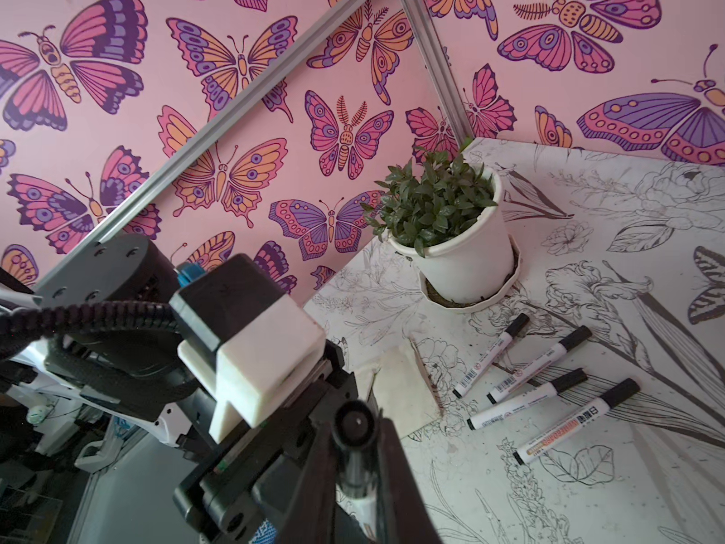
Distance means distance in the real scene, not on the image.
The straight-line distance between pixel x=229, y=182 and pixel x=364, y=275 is 34.5 centimetres.
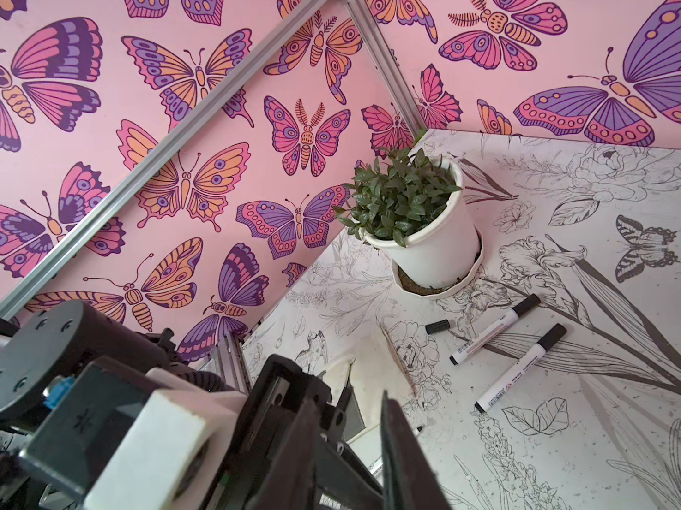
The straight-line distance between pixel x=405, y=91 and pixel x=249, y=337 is 70.7 centimetres.
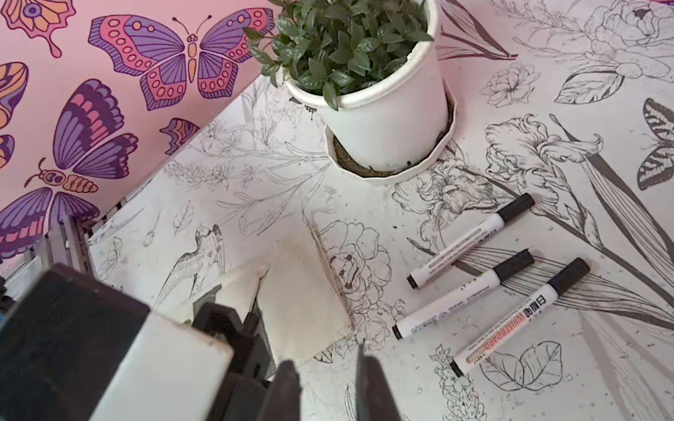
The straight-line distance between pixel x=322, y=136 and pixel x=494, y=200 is 23.7 centimetres.
